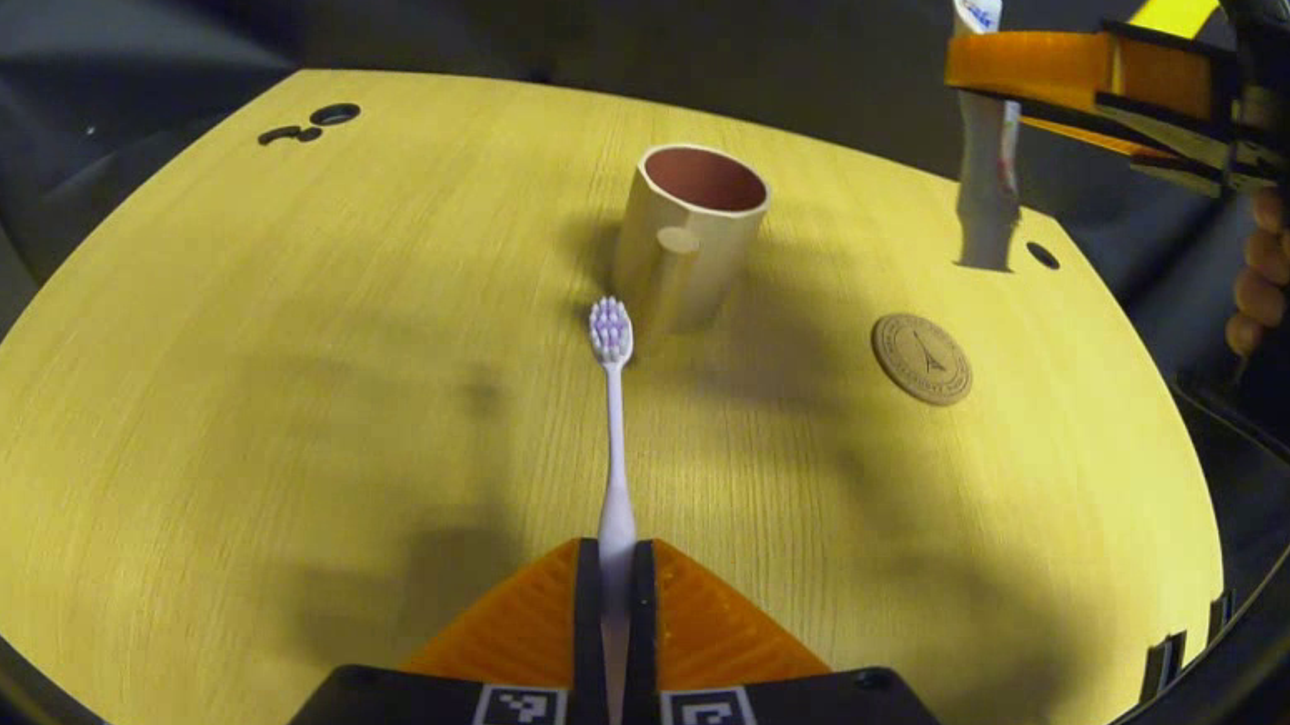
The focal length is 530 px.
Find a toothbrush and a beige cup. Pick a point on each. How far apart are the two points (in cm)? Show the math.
Toothbrush: pixel (605, 318), depth ≈ 17.3 cm
Beige cup: pixel (686, 223), depth ≈ 26.1 cm
Offset in the image plane ≈ 6.6 cm
Depth offset = 26.1 − 17.3 = 8.8 cm
Distance = √(offset in the image plane² + depth offset²) = √(6.6² + 8.8²) = 11.0 cm
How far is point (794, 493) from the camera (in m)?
0.262
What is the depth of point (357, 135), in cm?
42.7
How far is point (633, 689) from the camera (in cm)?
7.1
